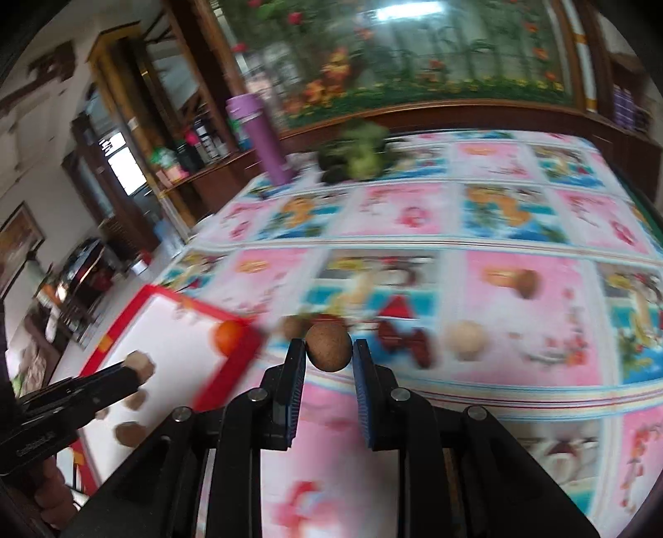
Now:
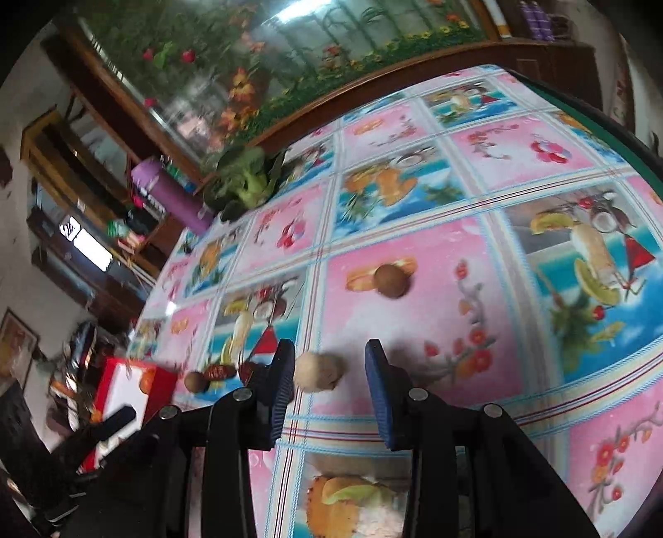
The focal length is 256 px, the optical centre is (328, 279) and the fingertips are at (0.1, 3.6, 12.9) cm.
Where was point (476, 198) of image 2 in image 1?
[576, 246]
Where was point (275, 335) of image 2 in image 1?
[411, 302]
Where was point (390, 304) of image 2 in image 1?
[521, 302]
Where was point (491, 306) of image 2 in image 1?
[587, 324]
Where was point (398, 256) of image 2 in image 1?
[524, 268]
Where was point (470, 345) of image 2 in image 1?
[574, 345]
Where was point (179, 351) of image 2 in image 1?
[250, 291]
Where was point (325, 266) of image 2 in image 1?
[459, 256]
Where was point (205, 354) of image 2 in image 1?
[301, 302]
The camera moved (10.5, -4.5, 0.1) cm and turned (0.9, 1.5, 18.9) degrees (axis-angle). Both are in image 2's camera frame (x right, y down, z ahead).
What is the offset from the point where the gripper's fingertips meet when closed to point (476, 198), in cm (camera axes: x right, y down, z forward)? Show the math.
Match in image 1: (576, 246)
Lens distortion: too large to triangulate
Depth ≈ 16.9 cm
Right of the camera ≈ 11.6 cm
Down from the camera ≈ -6.4 cm
Offset = (right, down, depth) - fingertips = (11.6, -6.4, 16.9) - (0.1, 3.6, 12.9) = (11.5, -10.0, 4.0) cm
Is that point where the fingertips would close? no
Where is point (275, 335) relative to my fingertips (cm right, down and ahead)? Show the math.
Match in image 1: (411, 302)
Lens distortion: small
With the camera's turn undone = (411, 302) rotated by (-0.9, -1.5, -18.9) degrees = (407, 279)
Shift in x = 407 - 275 = 132 px
Pixels from centre = 407 - 328 = 79 px
Depth = (focal length × move right - pixels from centre × move ahead) / shift = (256 × 10.5 - 79 × 0.1) / 132 = (2688 - 7.9) / 132 = 2680.1 / 132 = 20.3 cm
Right of the camera ≈ -4.3 cm
Down from the camera ≈ 4.6 cm
Offset = (right, down, depth) - fingertips = (-4.3, 4.6, 20.3) - (0.1, 3.6, 12.9) = (-4.4, 1.0, 7.4) cm
Is that point where the fingertips would close? no
